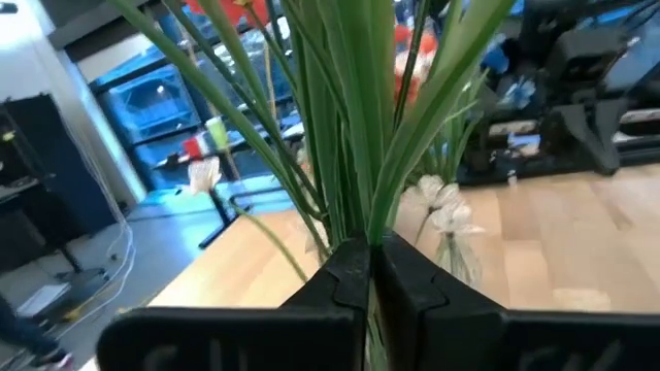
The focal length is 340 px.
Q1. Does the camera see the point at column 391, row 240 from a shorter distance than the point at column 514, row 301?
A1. yes

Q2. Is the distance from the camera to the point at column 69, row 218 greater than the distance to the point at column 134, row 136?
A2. no

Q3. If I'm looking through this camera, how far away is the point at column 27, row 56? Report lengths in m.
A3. 3.48 meters

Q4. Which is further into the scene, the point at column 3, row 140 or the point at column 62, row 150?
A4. the point at column 62, row 150

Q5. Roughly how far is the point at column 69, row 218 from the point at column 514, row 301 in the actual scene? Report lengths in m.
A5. 4.25 meters

